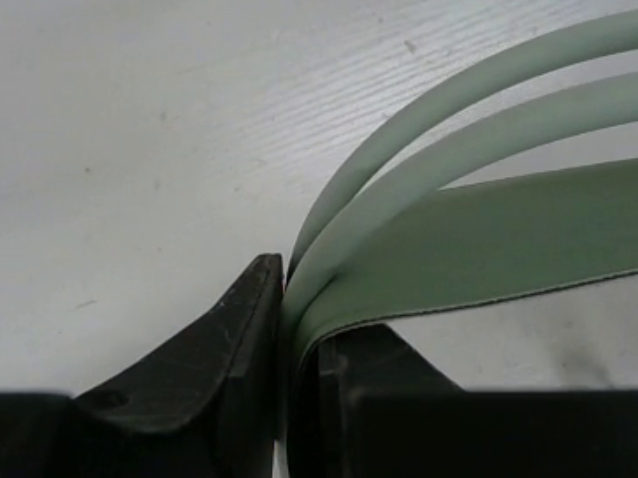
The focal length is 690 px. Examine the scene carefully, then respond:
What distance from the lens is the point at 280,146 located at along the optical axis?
1.111ft

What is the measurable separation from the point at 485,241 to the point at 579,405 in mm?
70

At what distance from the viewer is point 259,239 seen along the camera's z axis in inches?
13.38

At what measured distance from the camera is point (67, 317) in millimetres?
336

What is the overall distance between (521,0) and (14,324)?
29.7 centimetres

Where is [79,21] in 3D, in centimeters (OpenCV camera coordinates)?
(-11.7, -10.6, 33.2)

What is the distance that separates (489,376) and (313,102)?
163 mm

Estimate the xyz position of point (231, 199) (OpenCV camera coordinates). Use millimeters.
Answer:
(-43, -20, 338)

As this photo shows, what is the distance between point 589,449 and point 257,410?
5.5 centimetres

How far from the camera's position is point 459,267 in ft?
0.338

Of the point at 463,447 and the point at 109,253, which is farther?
the point at 109,253

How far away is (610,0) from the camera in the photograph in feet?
1.128

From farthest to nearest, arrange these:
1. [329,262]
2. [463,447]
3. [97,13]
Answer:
[97,13]
[329,262]
[463,447]

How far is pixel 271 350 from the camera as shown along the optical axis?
107mm

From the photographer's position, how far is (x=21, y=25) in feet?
1.084

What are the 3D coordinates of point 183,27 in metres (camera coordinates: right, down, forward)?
(-0.067, -0.104, 0.334)

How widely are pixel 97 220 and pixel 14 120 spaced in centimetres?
6.3

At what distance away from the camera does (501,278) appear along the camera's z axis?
10.0 centimetres

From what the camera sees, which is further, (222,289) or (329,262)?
(222,289)

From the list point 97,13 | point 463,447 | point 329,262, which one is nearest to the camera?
point 463,447

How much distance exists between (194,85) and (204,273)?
9.2 cm

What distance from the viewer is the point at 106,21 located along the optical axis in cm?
33.3
